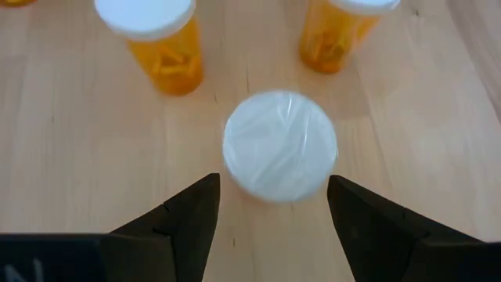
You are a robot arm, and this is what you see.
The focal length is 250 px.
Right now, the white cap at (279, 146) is 0.7in from the gripper tips.
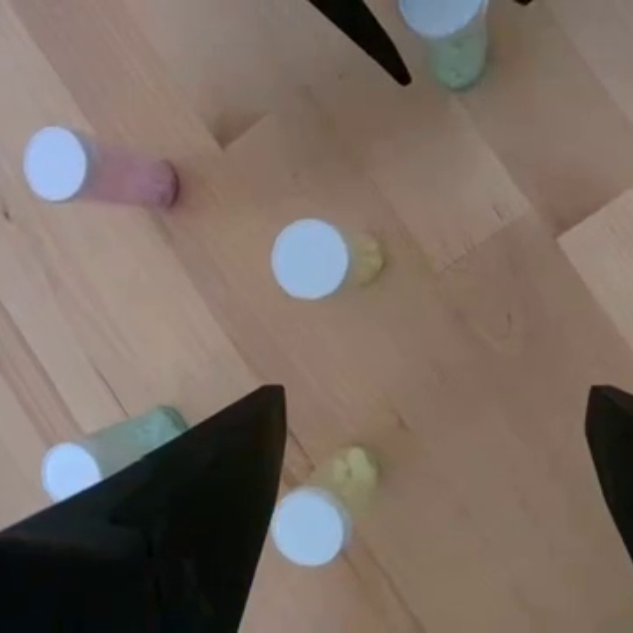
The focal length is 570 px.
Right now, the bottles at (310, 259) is 3.6in from the gripper tips.
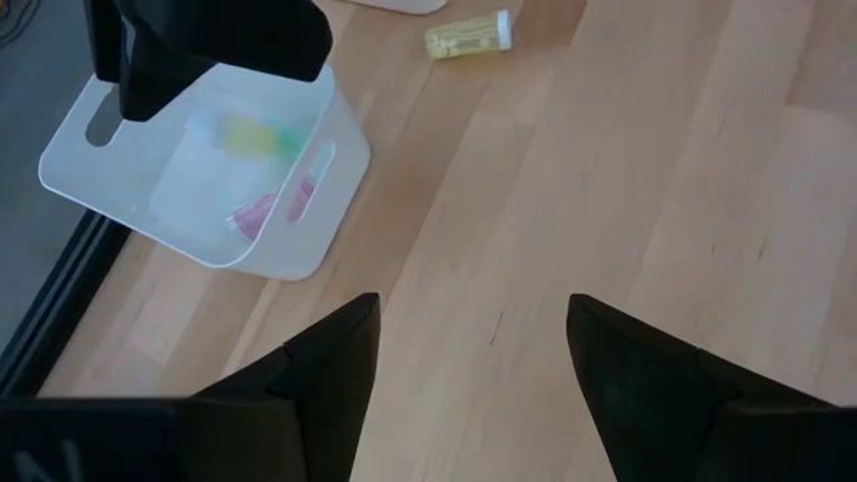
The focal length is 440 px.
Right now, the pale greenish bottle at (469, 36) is 11.0in from the gripper tips.
